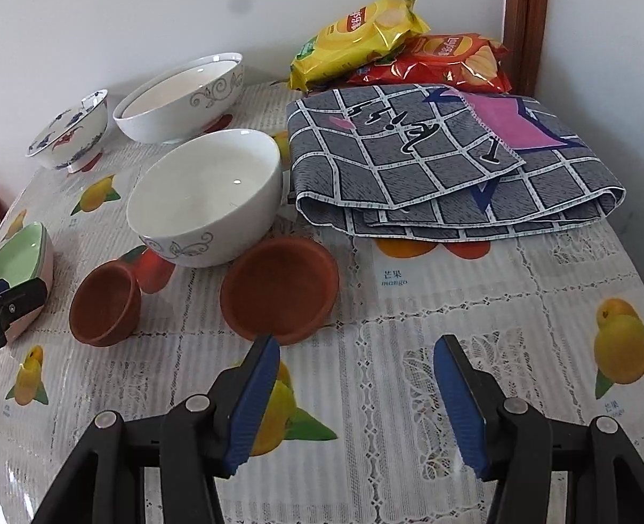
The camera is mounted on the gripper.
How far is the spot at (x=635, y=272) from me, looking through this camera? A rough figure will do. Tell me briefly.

Approximately 7 inches.

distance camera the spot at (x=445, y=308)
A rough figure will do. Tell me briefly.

The depth is 8 inches.

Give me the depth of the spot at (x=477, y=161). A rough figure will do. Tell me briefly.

The depth is 9 inches.

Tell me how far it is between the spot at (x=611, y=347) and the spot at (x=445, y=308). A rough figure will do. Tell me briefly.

Estimated: 5 inches.

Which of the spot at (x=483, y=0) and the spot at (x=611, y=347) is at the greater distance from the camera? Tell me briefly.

It's the spot at (x=483, y=0).

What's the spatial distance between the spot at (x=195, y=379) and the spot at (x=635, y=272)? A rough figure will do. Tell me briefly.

That's roughly 13 inches.

